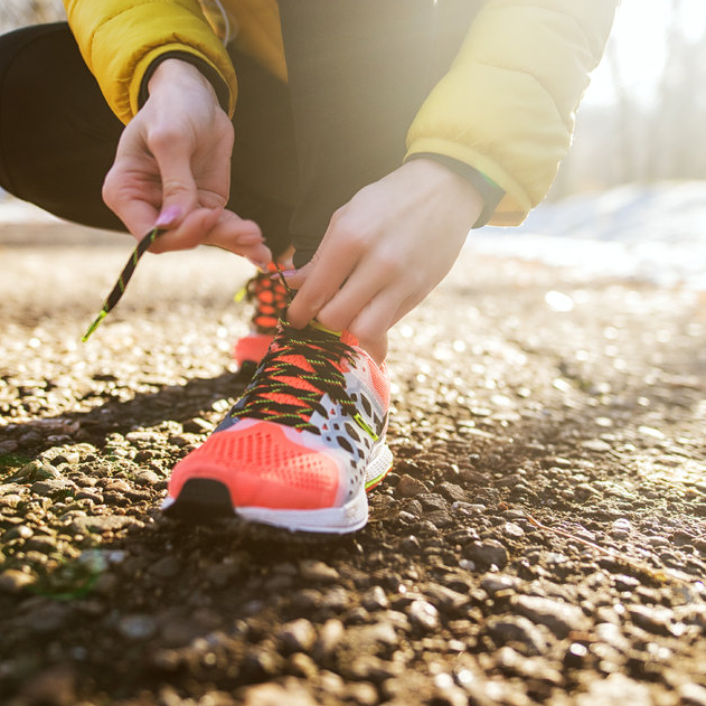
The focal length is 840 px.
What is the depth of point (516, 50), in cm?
61.6
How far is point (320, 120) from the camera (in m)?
0.72
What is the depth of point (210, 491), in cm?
56.3
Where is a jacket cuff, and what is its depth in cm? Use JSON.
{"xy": [194, 62], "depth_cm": 70.7}
